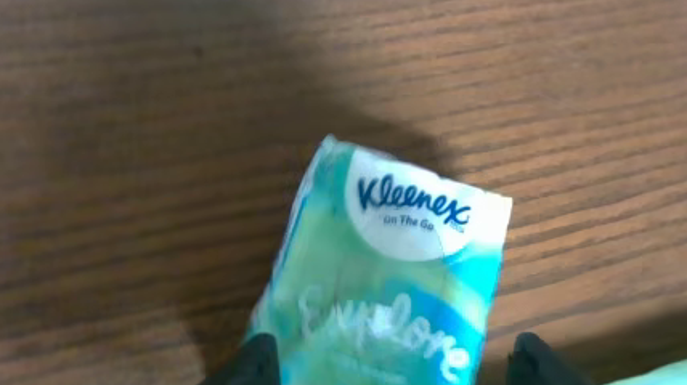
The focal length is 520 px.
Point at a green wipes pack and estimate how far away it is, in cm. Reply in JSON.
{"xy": [373, 308], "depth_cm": 11.5}
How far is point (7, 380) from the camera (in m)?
0.122
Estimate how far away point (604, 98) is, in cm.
19.0
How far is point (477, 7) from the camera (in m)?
0.179
